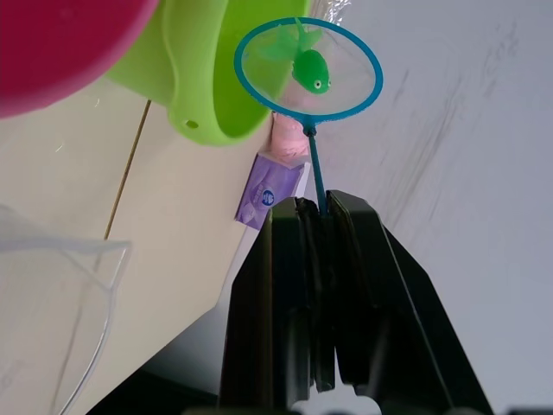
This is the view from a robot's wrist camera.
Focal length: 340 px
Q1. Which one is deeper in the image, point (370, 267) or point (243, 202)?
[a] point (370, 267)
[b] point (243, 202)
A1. b

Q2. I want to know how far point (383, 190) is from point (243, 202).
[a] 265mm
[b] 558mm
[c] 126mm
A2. a

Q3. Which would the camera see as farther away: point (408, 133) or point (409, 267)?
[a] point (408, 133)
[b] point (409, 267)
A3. a

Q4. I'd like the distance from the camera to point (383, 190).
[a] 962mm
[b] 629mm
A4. b

